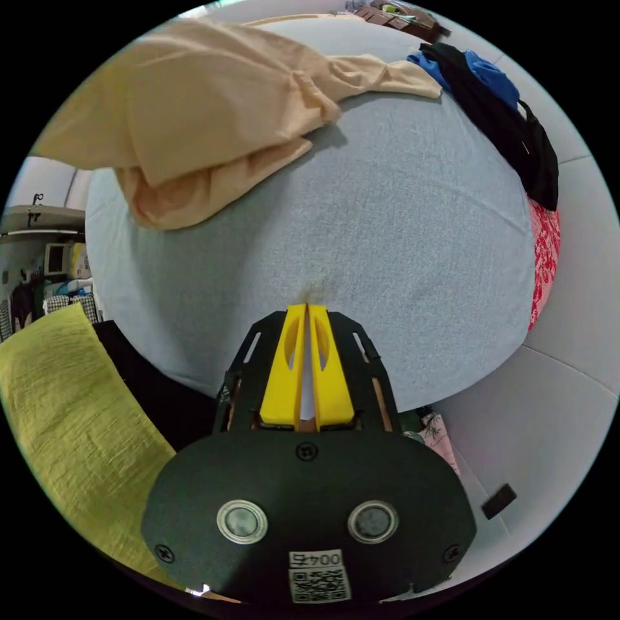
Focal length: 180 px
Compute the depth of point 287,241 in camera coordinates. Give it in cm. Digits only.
22.0
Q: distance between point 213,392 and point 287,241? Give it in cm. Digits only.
27.3
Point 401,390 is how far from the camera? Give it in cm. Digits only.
24.6
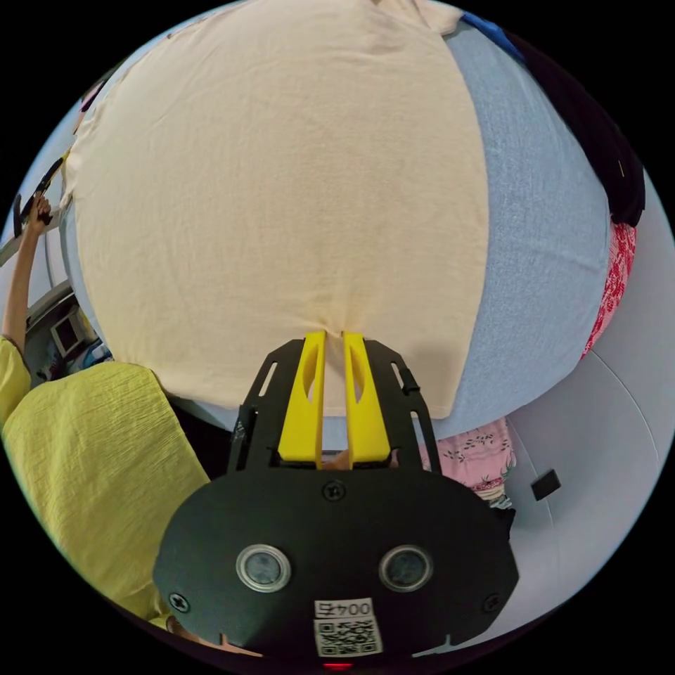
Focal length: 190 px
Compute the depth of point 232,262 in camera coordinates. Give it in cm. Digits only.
18.7
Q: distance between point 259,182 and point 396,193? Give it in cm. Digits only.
13.1
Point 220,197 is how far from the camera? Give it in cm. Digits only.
14.9
